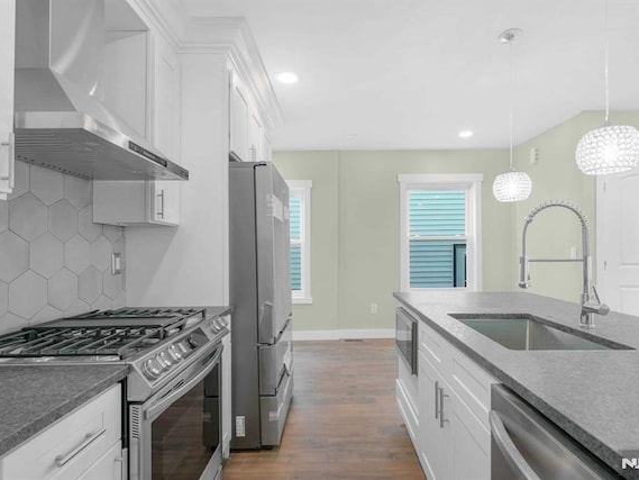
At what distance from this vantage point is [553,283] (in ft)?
13.8

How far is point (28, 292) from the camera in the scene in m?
1.63

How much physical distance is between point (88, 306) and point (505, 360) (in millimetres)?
1939

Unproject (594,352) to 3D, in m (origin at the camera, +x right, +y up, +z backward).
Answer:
(0.82, -0.33, -1.12)

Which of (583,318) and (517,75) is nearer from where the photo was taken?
(583,318)

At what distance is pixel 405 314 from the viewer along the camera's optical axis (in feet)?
7.81

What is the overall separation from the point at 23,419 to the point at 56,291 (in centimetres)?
114

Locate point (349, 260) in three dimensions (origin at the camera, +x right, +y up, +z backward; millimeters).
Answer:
(422, -278, -5260)

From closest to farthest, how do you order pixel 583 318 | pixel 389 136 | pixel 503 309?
1. pixel 583 318
2. pixel 503 309
3. pixel 389 136

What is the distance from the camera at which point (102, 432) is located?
1.08 meters

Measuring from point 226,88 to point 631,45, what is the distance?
276 centimetres

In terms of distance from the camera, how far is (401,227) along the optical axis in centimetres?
529

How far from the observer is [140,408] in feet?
3.89

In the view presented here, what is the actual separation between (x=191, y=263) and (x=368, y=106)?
2347mm

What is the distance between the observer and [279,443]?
2.40 meters

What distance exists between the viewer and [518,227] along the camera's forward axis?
16.8ft

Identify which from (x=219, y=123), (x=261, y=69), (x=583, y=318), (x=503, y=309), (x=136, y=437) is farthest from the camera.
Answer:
(x=261, y=69)

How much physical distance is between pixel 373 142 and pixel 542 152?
79.4 inches

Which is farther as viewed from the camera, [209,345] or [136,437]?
[209,345]

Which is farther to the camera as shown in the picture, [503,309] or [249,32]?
[249,32]

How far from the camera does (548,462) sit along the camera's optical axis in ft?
2.53

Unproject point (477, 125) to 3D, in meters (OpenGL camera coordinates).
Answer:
(1.79, 1.29, -4.26)

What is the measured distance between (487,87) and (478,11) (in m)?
1.14
